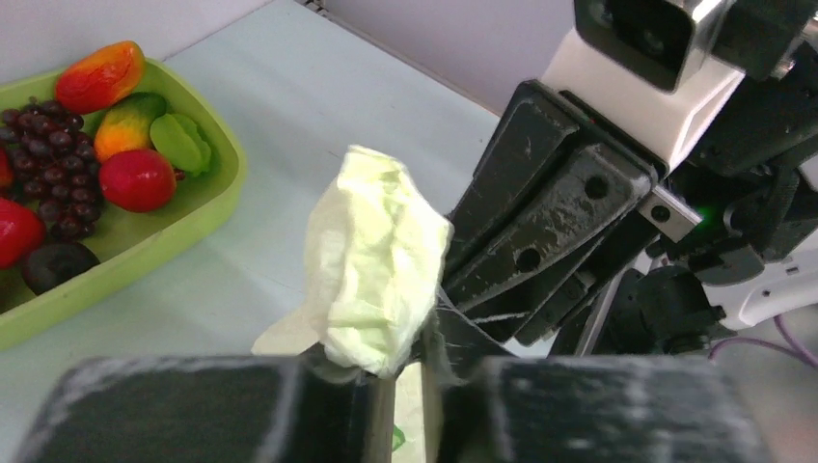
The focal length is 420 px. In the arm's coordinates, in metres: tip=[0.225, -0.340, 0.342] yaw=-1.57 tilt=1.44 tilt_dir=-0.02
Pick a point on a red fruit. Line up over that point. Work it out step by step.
Red fruit: at (137, 177)
Spot straight below the gripper: (361, 423)
Offset right in the picture ≈ -0.265 m
Offset up in the picture ≈ 0.233 m
Picture right, in the arm's axes = (cos(yaw), sin(yaw)) = (cos(-1.57), sin(-1.57)) = (0.001, -1.000)
Picture up, in the arm's axes = (-sin(yaw), cos(yaw)) = (1.000, 0.001)
Move = offset right × picture right + offset up × picture up = -0.265 × (0.001, -1.000) + 0.233 × (1.000, 0.001) = (0.233, 0.265) m
New position = tip + move = (0.225, -0.340) + (0.233, 0.265) = (0.458, -0.075) m
Distance to move = √(0.233² + 0.265²) = 0.353 m
Lined up to begin with (within 0.02 m)? 0.353 ≥ 0.02, so no
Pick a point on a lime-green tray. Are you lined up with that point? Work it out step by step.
Lime-green tray: at (126, 255)
Spot straight below the gripper: (361, 423)
Offset right in the picture ≈ -0.239 m
Offset up in the picture ≈ 0.133 m
Picture right, in the arm's axes = (cos(yaw), sin(yaw)) = (cos(-1.57), sin(-1.57)) = (0.001, -1.000)
Picture up, in the arm's axes = (-sin(yaw), cos(yaw)) = (1.000, 0.001)
Move = offset right × picture right + offset up × picture up = -0.239 × (0.001, -1.000) + 0.133 × (1.000, 0.001) = (0.133, 0.239) m
New position = tip + move = (0.225, -0.340) + (0.133, 0.239) = (0.358, -0.101) m
Distance to move = √(0.133² + 0.239²) = 0.274 m
Lined up (within 0.02 m)? 0.274 ≥ 0.02, so no
